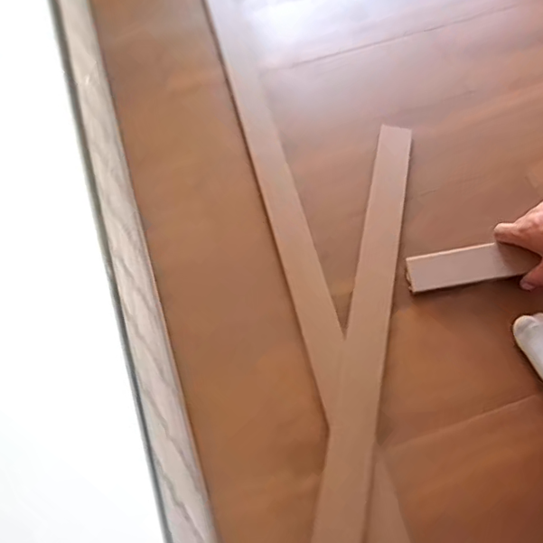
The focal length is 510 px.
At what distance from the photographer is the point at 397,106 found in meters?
0.785

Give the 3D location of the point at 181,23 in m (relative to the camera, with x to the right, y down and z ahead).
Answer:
(-0.154, -0.421, 0.871)

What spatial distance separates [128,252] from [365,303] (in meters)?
0.322

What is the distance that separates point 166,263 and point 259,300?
0.443 feet

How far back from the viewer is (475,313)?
0.637 m

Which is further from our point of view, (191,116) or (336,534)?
(191,116)

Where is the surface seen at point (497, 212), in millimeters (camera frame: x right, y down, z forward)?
(321, -84, 718)

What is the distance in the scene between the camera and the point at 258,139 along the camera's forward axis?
76.7cm

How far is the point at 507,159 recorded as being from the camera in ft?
2.461

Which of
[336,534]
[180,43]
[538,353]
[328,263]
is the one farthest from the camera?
[180,43]

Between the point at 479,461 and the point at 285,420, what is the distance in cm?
22.0

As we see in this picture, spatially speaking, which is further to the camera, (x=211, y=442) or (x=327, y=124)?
(x=327, y=124)

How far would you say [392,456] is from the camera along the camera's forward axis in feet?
1.861

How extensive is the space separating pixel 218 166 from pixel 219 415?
353 millimetres

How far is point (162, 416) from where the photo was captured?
1.964 ft

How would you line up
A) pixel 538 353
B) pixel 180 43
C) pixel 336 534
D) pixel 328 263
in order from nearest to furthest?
pixel 336 534 < pixel 538 353 < pixel 328 263 < pixel 180 43

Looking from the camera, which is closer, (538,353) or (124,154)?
(538,353)

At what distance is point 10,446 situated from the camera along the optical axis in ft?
2.083

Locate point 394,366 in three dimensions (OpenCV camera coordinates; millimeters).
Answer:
(147, 114, 607)

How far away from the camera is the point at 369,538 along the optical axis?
0.535m

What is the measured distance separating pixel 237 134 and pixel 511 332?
47.4 cm

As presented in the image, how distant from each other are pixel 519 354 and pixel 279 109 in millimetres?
486

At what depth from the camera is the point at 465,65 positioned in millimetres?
817
